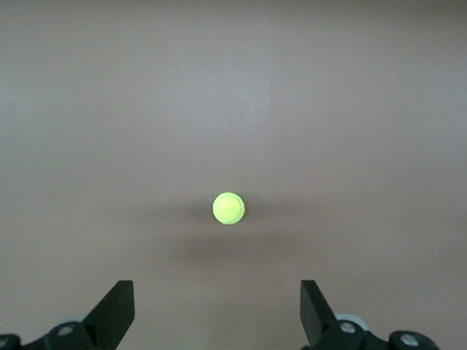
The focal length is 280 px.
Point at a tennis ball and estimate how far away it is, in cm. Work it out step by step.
Pixel: (228, 208)
Edge pixels: (212, 208), (245, 208)
Apparent size = 245 - 212 = 33 px
True size: about 6.7 cm
Distance from the camera = focal length * true size / apparent size = 280 * 6.7 / 33 = 56.8 cm
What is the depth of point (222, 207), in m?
0.571
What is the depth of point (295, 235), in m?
0.629
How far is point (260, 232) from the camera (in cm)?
62.8
